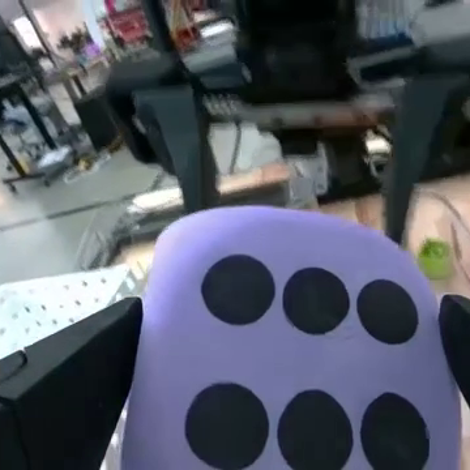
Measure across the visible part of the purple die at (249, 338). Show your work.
Real size: about 7.2 cm
Edges: (140, 338), (439, 338)
Size in pixels = 439 - 140 = 299 px
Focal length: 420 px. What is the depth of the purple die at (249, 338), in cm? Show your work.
Distance = focal length * real size / size in pixels = 420 * 7.2 / 299 = 10.1 cm
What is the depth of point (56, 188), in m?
3.727
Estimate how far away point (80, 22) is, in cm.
435.8
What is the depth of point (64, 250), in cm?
268.3
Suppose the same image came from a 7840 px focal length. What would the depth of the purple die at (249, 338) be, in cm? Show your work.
Distance = focal length * real size / size in pixels = 7840 * 7.2 / 299 = 188.8 cm
